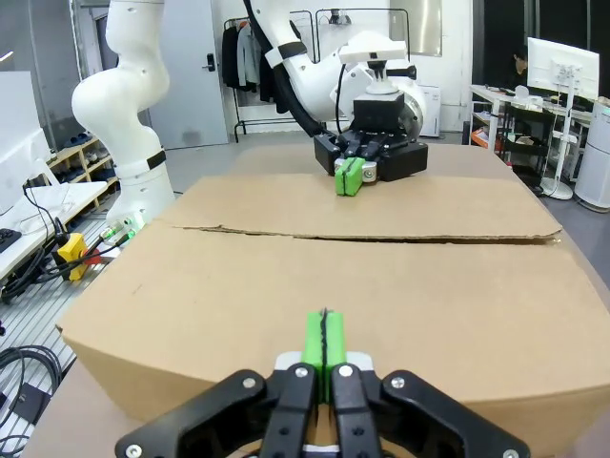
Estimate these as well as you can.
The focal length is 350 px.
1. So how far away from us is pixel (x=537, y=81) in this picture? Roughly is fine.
Roughly 201 cm from the viewpoint.
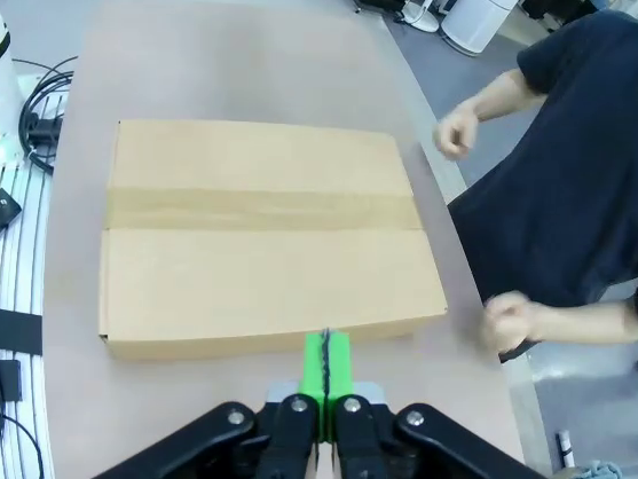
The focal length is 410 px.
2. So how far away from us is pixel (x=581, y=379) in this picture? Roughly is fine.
Roughly 176 cm from the viewpoint.
